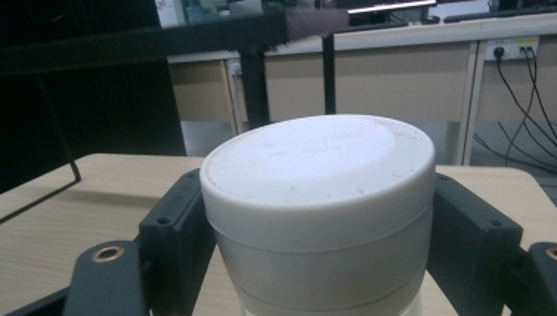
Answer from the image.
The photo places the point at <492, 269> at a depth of 6.9 cm.
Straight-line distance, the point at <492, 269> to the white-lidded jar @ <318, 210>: 4.3 cm.
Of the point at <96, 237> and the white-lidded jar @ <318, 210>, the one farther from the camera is the point at <96, 237>.
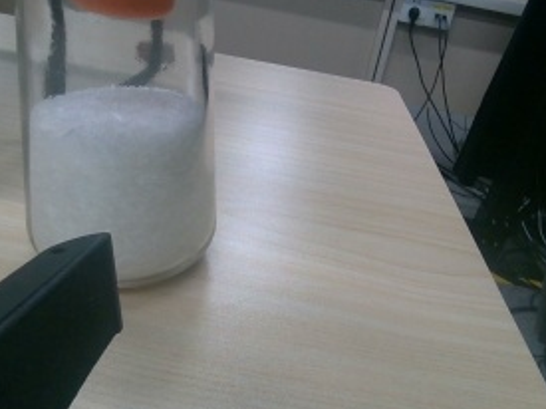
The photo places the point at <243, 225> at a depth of 23.2 cm.
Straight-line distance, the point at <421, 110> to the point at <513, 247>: 58.3 cm.
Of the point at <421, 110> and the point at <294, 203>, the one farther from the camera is the point at <421, 110>.
